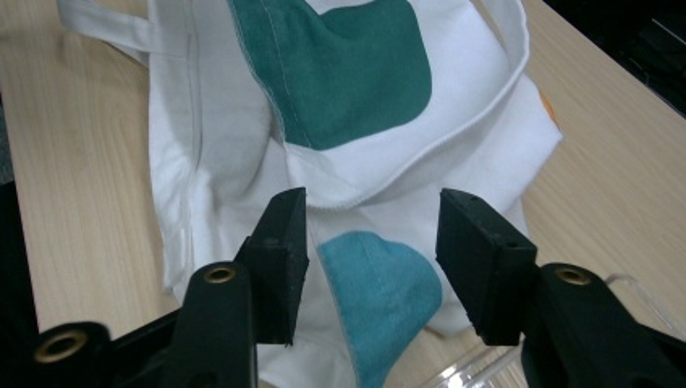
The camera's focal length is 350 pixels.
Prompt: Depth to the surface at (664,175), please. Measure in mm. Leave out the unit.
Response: 338

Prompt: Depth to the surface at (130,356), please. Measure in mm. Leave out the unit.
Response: 62

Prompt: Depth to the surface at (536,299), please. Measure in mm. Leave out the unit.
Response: 68

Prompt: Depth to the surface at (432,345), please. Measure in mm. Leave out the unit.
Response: 219

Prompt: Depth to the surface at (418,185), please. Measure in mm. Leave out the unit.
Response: 184

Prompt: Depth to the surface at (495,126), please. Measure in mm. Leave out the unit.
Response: 187

